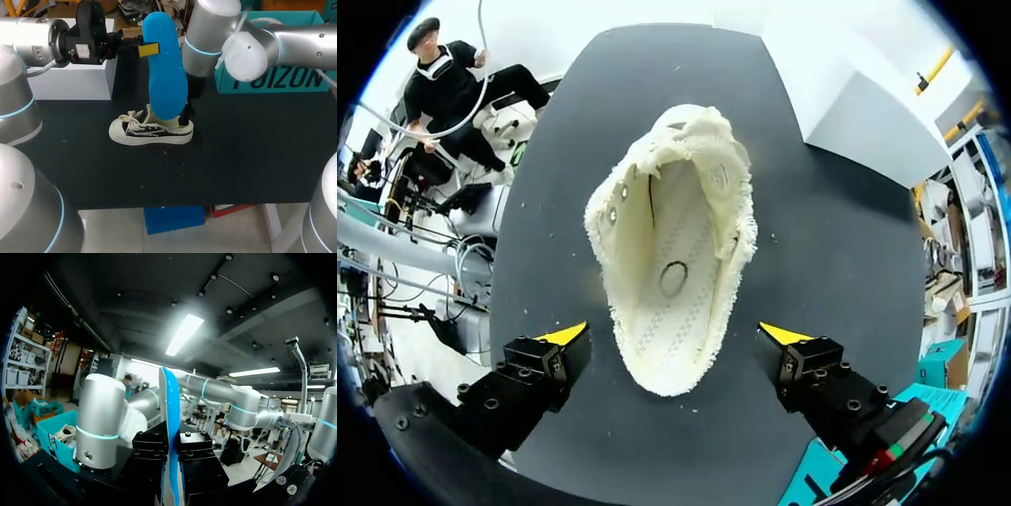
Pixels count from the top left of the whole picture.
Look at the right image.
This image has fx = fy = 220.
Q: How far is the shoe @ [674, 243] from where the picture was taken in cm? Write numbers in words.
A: Twenty centimetres.
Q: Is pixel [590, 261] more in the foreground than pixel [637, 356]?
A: No.
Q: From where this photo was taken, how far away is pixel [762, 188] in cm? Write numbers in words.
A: Twenty-two centimetres.
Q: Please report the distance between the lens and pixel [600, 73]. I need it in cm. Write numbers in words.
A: Twenty-seven centimetres.
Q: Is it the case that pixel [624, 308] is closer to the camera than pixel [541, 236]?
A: Yes.
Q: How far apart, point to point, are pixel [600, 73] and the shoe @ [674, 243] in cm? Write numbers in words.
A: Thirty-two centimetres.
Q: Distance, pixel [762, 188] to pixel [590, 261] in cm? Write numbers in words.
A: Nineteen centimetres.
